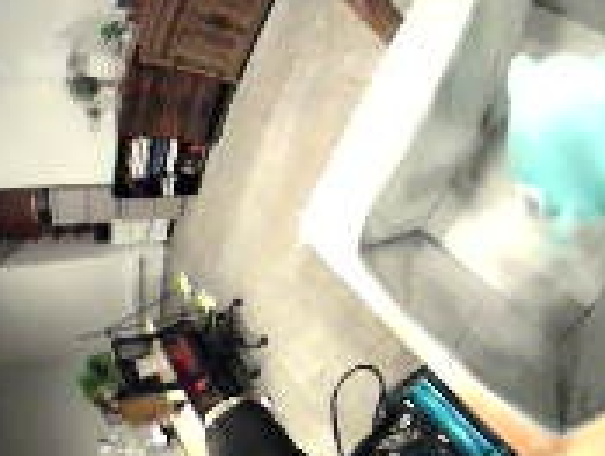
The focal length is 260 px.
[INFO] farther from lens, pixel 335,214 or pixel 297,36: Pixel 297,36
[INFO] camera depth of pixel 252,332: 2.02 m
[INFO] front-most of pixel 151,40, pixel 126,269: Pixel 151,40
[INFO] nearer item, pixel 213,5 vs pixel 116,311: Pixel 213,5
[INFO] pixel 252,332 distance from pixel 213,5: 2.40 m
[INFO] distance between pixel 116,311 and pixel 151,40: 3.48 m
